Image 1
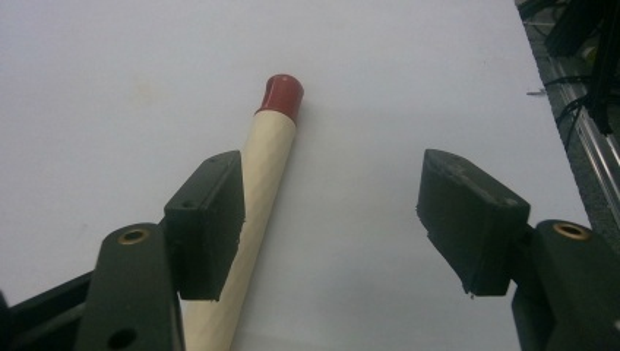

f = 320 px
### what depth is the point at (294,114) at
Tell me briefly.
It's 17.4 cm away.

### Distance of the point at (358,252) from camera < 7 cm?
no

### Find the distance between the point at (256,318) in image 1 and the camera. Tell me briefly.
Roughly 13.5 cm.

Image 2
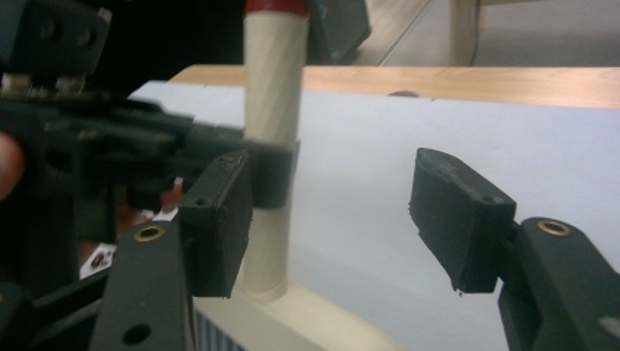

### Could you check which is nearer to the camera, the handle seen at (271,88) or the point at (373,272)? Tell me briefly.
Looks like the handle seen at (271,88).

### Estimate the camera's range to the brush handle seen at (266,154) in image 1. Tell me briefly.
It's 15.9 cm away.

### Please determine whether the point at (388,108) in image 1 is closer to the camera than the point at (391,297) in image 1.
no

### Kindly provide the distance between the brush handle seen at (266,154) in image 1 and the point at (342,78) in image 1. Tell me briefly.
That's roughly 8.0 cm.

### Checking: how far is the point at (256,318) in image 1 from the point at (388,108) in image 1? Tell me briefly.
Looks like 13.2 cm.

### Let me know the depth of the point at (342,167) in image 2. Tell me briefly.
It's 31.4 cm away.

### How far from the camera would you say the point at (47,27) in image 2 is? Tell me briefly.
Estimated at 13.6 cm.

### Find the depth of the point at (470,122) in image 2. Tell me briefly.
Its depth is about 30.7 cm.

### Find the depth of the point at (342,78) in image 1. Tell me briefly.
20.4 cm from the camera.

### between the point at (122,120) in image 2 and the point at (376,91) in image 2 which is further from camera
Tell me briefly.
The point at (376,91) in image 2 is more distant.

